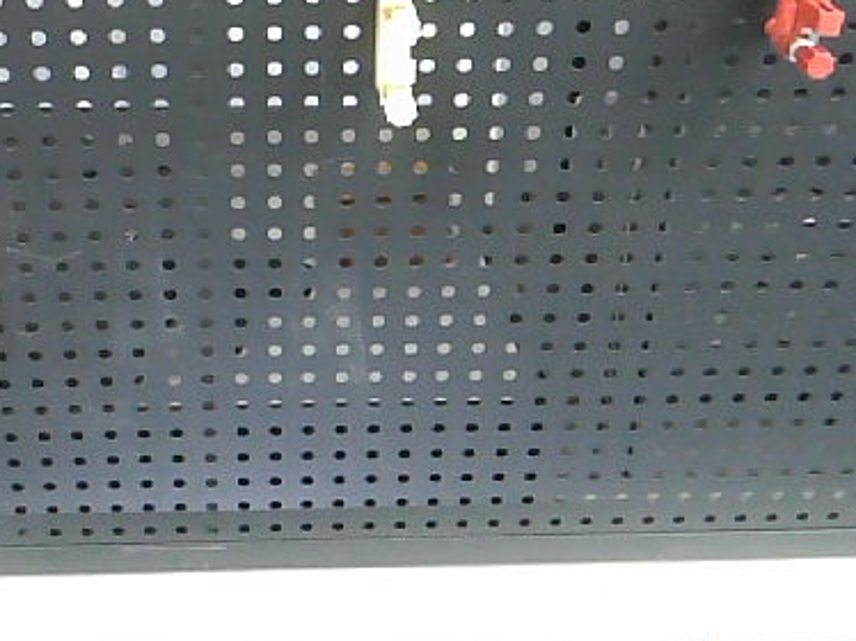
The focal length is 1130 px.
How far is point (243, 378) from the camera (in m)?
0.530
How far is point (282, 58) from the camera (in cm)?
46.1
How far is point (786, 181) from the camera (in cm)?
49.7
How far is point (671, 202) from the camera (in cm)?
49.8
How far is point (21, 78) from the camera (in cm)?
45.8
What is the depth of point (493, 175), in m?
0.486
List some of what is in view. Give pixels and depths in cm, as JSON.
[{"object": "black perforated pegboard panel", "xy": [37, 92], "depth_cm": 46.2}]
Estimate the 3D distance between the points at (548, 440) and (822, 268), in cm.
15.2
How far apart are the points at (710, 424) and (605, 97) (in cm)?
18.9
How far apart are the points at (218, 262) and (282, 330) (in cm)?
4.7
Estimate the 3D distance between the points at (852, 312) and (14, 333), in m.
0.388
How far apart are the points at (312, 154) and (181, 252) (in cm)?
7.5
